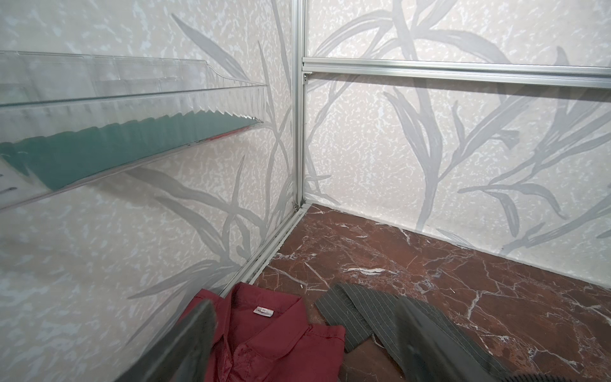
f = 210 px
Figure out the distance from the fingertips to the pinstriped cloth @ (x=359, y=308).
36.9 cm
If the gripper moves 9.3 cm in the direction it points, is it still short of the maroon shirt @ (x=277, y=348), or not?
yes
How far do I shift left or right to line up with the maroon shirt @ (x=277, y=348)?
4.0 cm to the left
